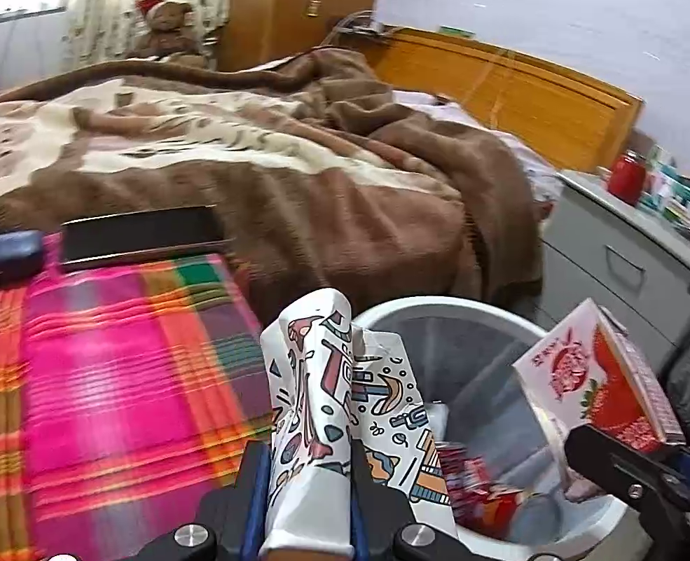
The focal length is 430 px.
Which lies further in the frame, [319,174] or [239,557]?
[319,174]

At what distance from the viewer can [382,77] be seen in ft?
5.717

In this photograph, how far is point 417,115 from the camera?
101.2 cm

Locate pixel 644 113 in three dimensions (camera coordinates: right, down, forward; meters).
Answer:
(0.864, -0.513, 0.961)

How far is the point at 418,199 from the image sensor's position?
30.66 inches

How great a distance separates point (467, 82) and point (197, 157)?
1117mm

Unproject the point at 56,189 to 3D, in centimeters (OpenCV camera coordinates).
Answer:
(-37.3, -13.5, 47.0)

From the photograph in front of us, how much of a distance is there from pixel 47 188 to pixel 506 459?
0.629 metres

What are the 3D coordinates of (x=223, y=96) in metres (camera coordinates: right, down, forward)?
(-0.356, -0.575, 1.202)

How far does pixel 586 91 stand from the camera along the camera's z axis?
103.5 cm

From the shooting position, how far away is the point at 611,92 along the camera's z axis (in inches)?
38.31

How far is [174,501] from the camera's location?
0.579 ft

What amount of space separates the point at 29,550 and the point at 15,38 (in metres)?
2.702

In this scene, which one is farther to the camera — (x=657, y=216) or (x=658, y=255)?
(x=657, y=216)

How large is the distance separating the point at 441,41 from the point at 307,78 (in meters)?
0.544

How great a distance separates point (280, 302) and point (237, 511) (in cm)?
54.3

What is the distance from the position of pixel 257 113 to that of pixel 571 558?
3.823ft

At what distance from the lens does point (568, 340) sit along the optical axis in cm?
16.4

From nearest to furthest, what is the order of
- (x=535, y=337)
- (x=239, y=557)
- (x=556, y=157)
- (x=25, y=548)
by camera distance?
(x=239, y=557) < (x=25, y=548) < (x=535, y=337) < (x=556, y=157)

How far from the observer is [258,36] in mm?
1804

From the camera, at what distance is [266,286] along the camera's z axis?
598mm

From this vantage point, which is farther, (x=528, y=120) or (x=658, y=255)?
(x=528, y=120)

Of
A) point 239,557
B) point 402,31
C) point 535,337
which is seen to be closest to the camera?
point 239,557
